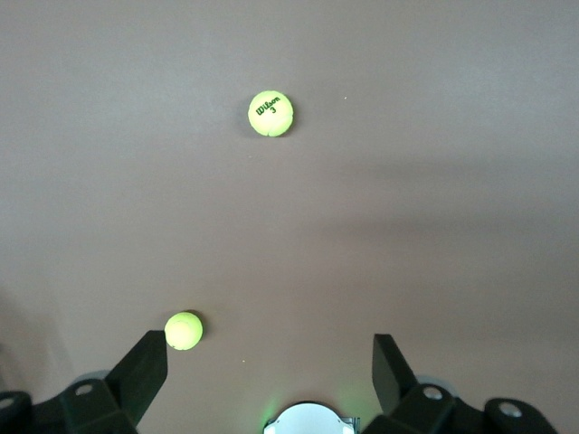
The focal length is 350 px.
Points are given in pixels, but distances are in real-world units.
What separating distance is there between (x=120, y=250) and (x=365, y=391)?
21.89 inches

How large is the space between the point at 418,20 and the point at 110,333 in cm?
78.5

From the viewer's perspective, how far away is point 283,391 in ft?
2.35

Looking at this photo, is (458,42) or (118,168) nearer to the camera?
(458,42)

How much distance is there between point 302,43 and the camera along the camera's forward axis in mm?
549

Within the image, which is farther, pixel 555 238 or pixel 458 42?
pixel 555 238

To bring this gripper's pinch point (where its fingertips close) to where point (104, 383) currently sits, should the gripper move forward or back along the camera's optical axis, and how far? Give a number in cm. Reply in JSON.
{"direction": "back", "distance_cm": 5.0}

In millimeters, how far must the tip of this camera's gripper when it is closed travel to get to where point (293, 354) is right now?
567

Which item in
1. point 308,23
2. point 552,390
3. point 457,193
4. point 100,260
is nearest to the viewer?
point 308,23

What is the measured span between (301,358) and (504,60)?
2.077 ft

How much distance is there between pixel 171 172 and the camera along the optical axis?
60.6 cm

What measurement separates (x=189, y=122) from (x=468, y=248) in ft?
1.76

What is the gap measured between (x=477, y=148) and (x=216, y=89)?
1.455 feet

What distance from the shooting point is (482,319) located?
0.67 m

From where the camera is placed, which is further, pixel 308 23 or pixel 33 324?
pixel 33 324

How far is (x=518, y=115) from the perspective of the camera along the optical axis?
0.57 metres

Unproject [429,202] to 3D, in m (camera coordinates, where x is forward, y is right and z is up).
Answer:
(0.610, 0.239, 0.031)

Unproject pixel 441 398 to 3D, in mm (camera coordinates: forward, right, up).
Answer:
(103, 44, -52)

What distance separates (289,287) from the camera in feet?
2.15

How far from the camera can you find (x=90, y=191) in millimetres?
617

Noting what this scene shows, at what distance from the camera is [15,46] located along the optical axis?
559 mm

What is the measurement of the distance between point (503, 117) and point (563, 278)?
1.062 feet

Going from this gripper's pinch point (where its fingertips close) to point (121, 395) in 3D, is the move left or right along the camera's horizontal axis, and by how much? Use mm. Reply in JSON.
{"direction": "left", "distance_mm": 46}

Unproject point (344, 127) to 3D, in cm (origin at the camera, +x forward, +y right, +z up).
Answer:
(58.1, 8.6, 15.4)

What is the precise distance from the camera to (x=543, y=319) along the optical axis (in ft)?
2.18

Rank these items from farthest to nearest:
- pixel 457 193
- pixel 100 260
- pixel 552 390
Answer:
pixel 552 390
pixel 100 260
pixel 457 193

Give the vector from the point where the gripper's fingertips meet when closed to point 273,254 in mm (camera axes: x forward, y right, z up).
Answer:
(476, -24, 1)
